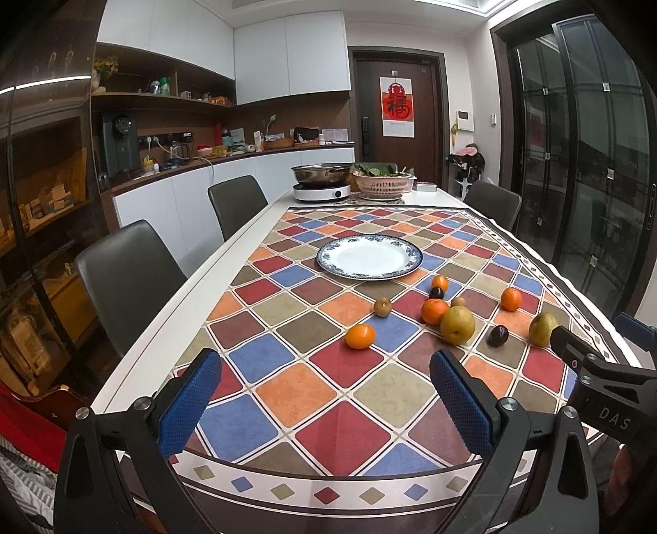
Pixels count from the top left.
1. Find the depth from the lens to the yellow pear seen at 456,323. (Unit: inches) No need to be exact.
11 in
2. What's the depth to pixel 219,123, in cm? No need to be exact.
202 cm
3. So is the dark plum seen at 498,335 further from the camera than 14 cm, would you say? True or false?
True
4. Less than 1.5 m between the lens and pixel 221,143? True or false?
False
